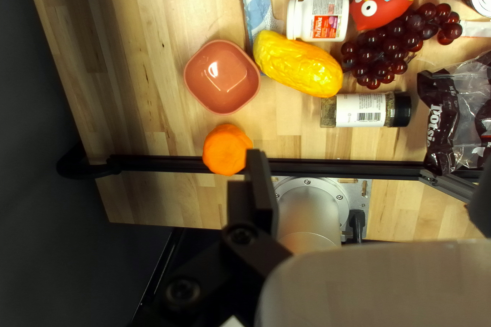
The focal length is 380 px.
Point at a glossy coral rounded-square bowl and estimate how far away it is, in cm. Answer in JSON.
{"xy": [220, 70], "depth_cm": 51.4}
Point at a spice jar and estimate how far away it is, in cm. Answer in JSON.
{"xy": [377, 109], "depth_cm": 46.2}
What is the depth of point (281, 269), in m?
0.077
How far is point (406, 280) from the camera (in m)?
0.070
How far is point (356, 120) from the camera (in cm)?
47.5
